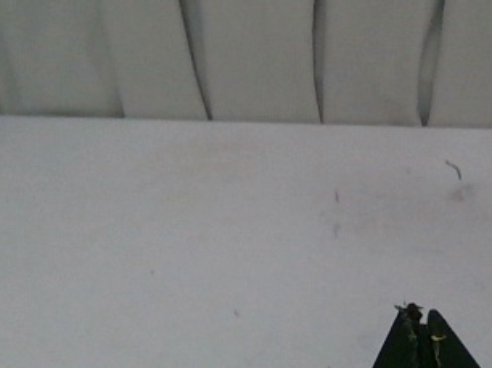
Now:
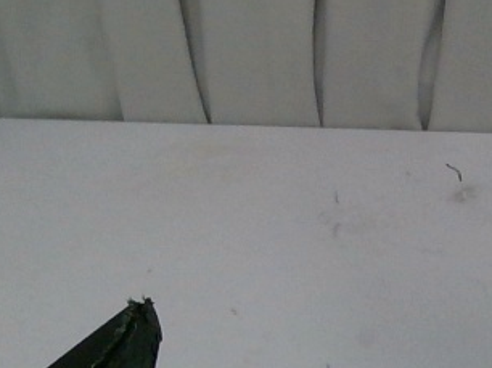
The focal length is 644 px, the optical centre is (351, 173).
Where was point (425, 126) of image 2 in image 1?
[424, 122]
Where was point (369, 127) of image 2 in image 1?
[368, 124]
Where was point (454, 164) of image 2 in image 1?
[453, 161]
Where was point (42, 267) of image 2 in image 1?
[47, 269]
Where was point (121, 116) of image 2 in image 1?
[122, 113]
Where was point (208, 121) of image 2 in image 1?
[209, 118]
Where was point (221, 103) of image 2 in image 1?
[221, 100]
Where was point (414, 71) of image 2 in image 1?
[413, 68]
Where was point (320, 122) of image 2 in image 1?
[321, 119]
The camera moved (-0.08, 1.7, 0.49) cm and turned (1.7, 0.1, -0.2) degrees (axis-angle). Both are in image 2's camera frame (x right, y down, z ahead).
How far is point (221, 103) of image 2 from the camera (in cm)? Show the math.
Match in image 1: (221, 100)
Lens distortion: small
Corrected for the turn = (221, 100) rotated by (-1.7, -0.1, 0.2) degrees = (220, 119)
Shift in y = 119 − 103 = 16 px
Pixels from centre = 119 − 173 = -54 px
Depth = (focal length × move down − pixels from centre × move ahead) / shift = (644 × 1.7 − (-54) × 0.49) / 16 = (1094.8 − (-26.46)) / 16 = 1121.26 / 16 = 70.1 cm
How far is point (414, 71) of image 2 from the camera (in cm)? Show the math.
Match in image 1: (413, 68)
Lens distortion: small
Corrected for the turn = (413, 68) rotated by (-1.7, -0.1, 0.2) degrees = (412, 88)
Shift in y = 88 − 71 = 17 px
Pixels from centre = 88 − 173 = -85 px
Depth = (focal length × move down − pixels from centre × move ahead) / shift = (644 × 1.7 − (-85) × 0.49) / 17 = (1094.8 − (-41.65)) / 17 = 1136.45 / 17 = 66.9 cm
